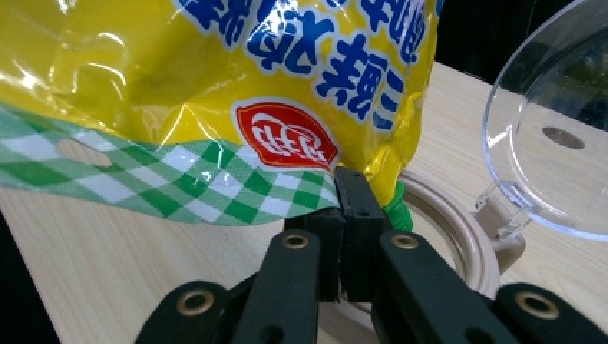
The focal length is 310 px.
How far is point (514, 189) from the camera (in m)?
0.12
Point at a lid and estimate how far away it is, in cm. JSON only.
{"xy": [545, 118], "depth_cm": 12.7}
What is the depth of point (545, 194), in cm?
12.1
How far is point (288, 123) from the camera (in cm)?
9.6
